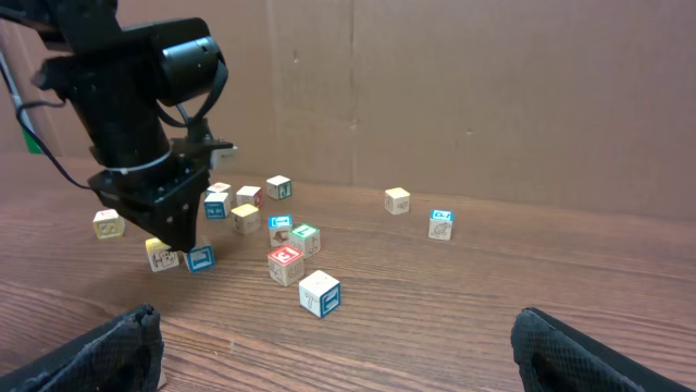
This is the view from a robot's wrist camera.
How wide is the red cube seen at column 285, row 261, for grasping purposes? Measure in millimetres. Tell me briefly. Somewhere near 41 millimeters.
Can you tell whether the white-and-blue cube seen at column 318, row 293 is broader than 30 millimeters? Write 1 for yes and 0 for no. 1
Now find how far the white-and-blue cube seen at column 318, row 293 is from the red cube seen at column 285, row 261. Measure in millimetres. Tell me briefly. 66 millimeters or so.
